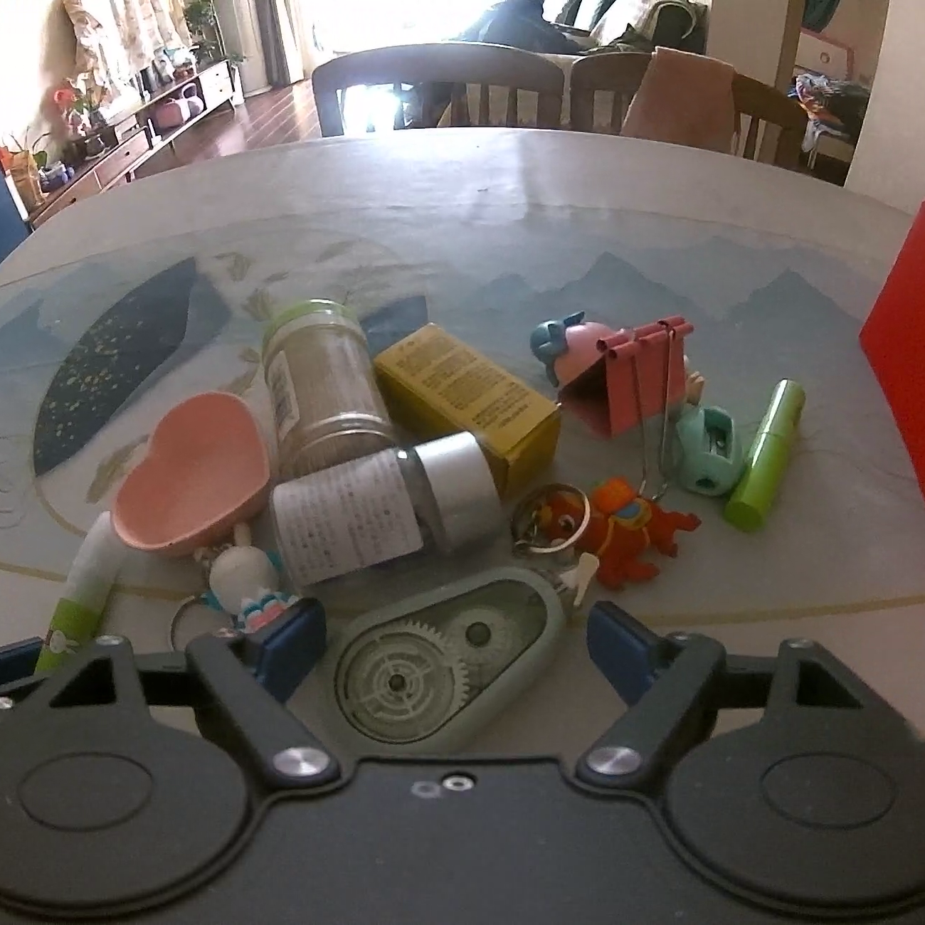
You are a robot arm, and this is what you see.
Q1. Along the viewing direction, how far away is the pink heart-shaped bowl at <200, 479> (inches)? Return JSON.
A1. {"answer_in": 7.5}

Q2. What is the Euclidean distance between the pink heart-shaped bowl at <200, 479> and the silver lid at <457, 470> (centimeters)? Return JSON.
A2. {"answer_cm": 10.5}

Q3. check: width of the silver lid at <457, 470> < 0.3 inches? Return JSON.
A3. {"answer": false}

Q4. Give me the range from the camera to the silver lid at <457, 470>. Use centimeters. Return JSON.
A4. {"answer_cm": 15.9}

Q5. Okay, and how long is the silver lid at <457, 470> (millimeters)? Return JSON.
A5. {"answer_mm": 33}

